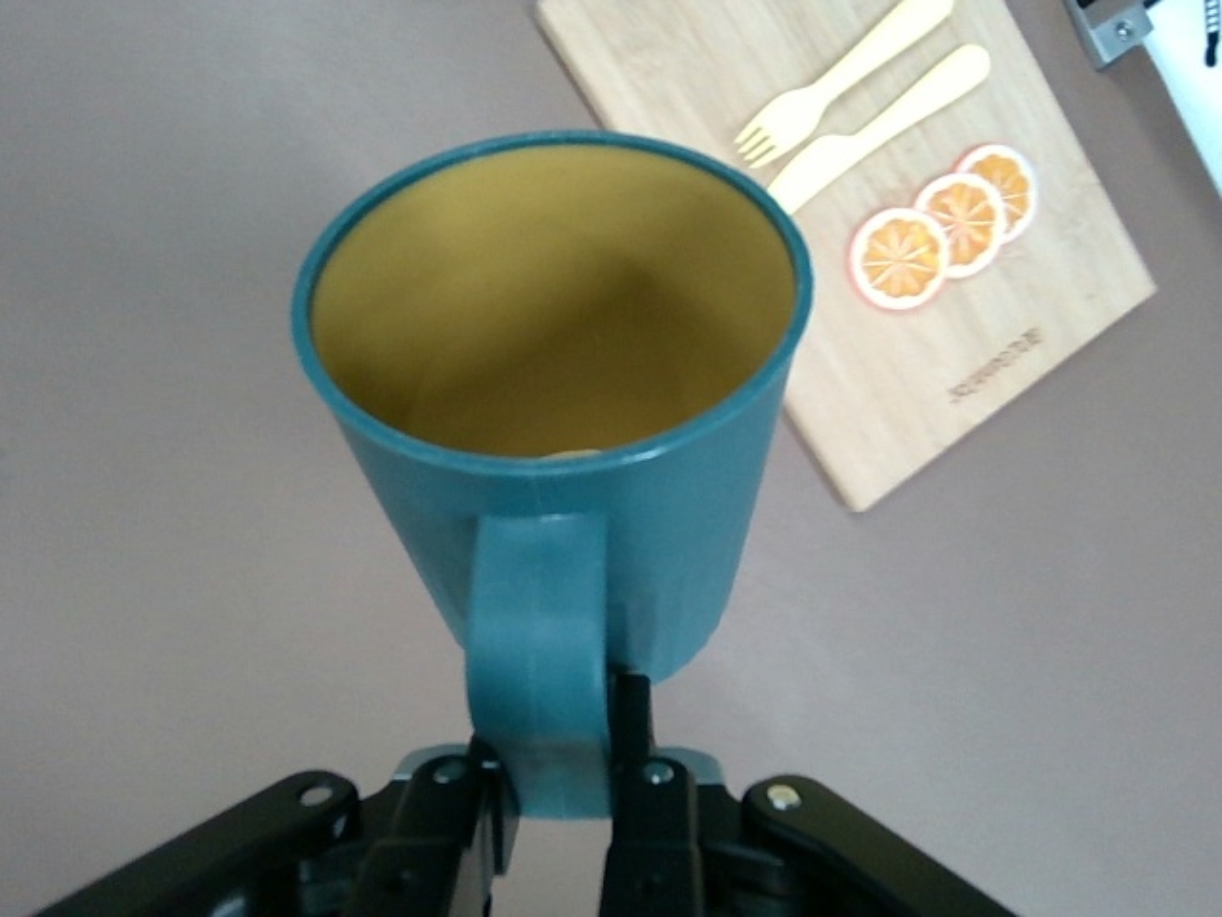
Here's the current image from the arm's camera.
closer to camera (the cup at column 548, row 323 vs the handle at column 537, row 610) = the handle
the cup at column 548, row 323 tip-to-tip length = 11 cm
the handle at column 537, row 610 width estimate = 2 cm
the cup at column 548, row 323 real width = 7 cm
